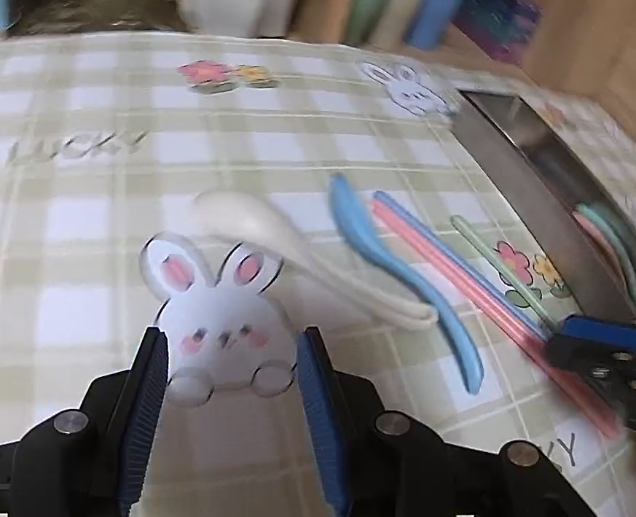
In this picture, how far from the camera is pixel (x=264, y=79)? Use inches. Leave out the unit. 14.2
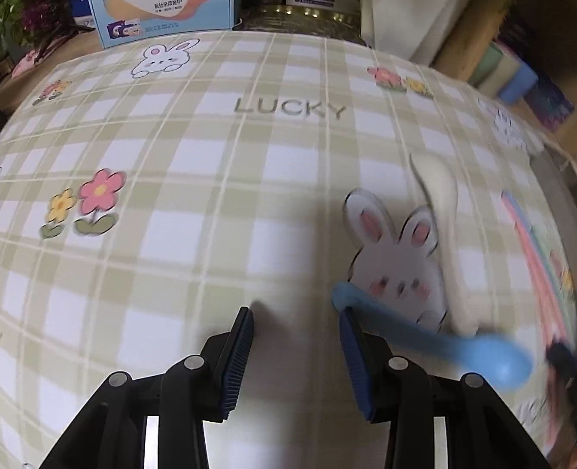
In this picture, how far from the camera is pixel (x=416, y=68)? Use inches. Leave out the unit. 10.9
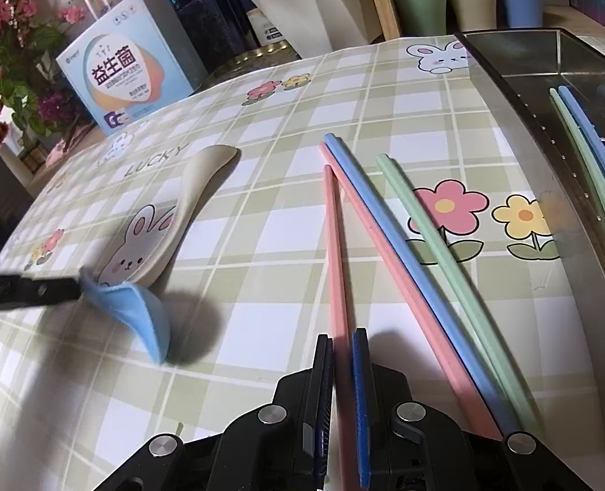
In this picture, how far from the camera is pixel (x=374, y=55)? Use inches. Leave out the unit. 13.0
